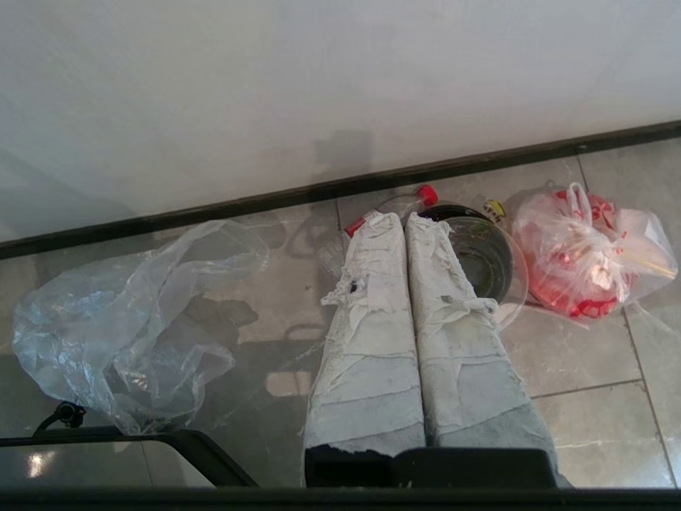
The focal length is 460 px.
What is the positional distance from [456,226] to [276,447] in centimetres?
41.5

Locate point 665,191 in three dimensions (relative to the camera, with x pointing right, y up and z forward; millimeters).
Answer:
(525, 104, 712)

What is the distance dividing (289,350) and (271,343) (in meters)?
0.031

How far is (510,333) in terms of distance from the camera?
67.8 centimetres

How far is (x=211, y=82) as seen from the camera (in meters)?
0.464

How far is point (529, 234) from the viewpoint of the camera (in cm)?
63.5

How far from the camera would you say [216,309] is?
0.739 meters

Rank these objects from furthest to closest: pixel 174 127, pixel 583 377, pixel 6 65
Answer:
pixel 583 377
pixel 174 127
pixel 6 65

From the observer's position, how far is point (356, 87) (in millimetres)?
505

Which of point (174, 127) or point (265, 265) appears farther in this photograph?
point (265, 265)

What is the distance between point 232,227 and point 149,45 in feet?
1.274

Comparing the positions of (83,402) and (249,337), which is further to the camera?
(249,337)

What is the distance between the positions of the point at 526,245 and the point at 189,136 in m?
0.466

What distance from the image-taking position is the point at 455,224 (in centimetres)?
65.5

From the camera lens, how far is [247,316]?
2.398ft

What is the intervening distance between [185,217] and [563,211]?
1.916ft

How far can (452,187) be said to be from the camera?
2.461ft

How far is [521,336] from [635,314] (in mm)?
179

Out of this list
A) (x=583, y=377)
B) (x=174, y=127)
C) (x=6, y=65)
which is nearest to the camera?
(x=6, y=65)

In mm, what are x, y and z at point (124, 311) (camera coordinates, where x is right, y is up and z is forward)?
(-244, -64, 531)

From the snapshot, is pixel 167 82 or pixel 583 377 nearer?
pixel 167 82

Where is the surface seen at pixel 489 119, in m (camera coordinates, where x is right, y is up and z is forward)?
(0.203, 0.184, 0.615)

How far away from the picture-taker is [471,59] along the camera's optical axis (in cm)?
48.6
